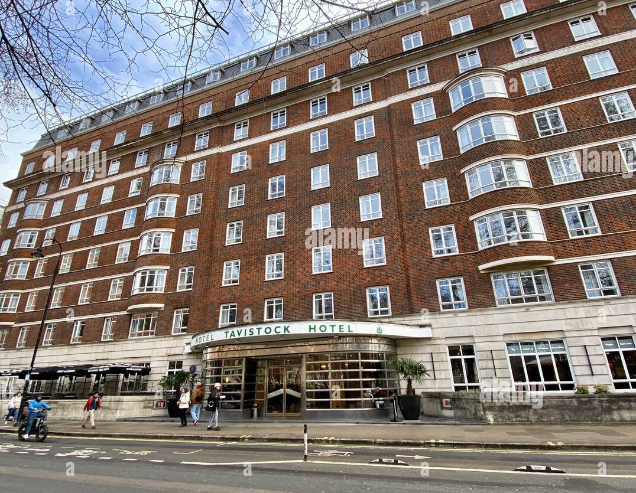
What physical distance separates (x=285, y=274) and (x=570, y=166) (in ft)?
62.1

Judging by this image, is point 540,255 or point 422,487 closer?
point 422,487

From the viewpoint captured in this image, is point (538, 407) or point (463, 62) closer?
point (538, 407)

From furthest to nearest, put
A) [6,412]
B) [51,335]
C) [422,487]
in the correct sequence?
[51,335]
[6,412]
[422,487]

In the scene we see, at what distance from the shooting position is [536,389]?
54.4 feet

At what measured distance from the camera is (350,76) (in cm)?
2806

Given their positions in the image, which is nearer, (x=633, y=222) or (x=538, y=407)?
(x=538, y=407)

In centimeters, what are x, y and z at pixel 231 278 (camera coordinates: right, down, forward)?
(-651, 253, 2653)

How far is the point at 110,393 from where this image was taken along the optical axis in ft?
87.7

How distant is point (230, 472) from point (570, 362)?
17.1 meters

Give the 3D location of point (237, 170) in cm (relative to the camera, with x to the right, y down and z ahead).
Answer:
(-684, -642, 3055)

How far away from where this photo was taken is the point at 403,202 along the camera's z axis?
75.9 feet

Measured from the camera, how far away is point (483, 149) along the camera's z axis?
20801 millimetres

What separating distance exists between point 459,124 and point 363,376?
668 inches

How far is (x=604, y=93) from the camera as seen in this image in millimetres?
20294

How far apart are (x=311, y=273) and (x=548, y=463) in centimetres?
1730

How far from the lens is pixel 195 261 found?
28213 mm

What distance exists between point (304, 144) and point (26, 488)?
2572 cm

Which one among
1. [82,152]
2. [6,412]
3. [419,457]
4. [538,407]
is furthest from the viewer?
[82,152]

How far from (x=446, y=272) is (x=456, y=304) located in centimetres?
201

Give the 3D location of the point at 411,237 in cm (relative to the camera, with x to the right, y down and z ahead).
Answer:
(609, -58, 2203)

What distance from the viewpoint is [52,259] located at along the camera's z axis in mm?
35946

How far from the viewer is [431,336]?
19224mm
